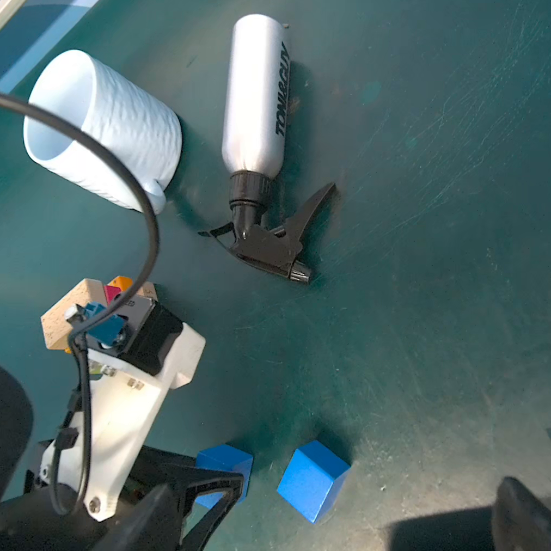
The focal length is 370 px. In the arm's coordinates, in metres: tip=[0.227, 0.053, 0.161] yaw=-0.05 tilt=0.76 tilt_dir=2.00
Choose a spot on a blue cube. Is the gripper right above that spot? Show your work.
Blue cube: at (316, 473)
Going straight down, the gripper lands at: (418, 423)
Gap right in the picture ≈ -0.058 m
Gap up in the picture ≈ -0.027 m
Picture right, in the arm's axes = (cos(yaw), sin(yaw)) = (cos(-0.05), sin(-0.05)) = (0.999, -0.050)
Picture up, in the arm's axes = (-sin(yaw), cos(yaw)) = (0.050, 0.999)
Move = gap right × picture right + gap up × picture up = -0.058 × (0.999, -0.050) + (-0.027) × (0.050, 0.999) = (-0.059, -0.024) m
Goal = tip + move = (0.227, 0.053) + (-0.059, -0.024) = (0.168, 0.029) m
Distance to move = √((-0.059)² + (-0.024)²) = 0.064 m
Lined up (within 0.02 m)? 0.064 ≥ 0.02, so no
